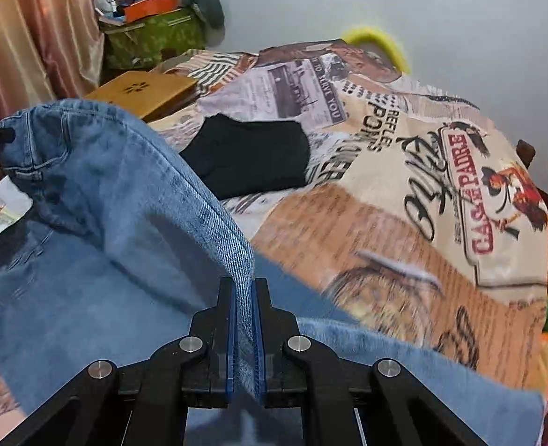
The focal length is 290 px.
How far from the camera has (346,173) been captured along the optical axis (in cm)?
36.1

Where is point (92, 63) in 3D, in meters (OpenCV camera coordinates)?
(-1.022, -0.930, 1.239)

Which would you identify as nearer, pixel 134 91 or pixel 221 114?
pixel 221 114

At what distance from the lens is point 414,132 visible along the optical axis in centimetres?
49.9

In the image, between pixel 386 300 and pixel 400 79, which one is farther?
pixel 400 79

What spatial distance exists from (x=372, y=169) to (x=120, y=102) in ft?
2.260

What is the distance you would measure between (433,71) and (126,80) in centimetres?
135.7

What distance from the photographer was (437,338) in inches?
9.96

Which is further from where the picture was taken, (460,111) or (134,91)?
(134,91)

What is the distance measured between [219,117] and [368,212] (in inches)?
14.43

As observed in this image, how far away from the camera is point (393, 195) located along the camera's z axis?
345 mm

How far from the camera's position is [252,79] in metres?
0.634

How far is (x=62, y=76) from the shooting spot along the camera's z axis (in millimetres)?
1154

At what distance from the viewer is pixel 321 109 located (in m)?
0.575

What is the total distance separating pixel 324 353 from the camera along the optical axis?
7.4 centimetres

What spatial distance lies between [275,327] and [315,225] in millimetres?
230

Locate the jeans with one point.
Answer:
(97,234)

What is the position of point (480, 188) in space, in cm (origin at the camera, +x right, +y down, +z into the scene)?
(34.7, -5.4, 39.0)
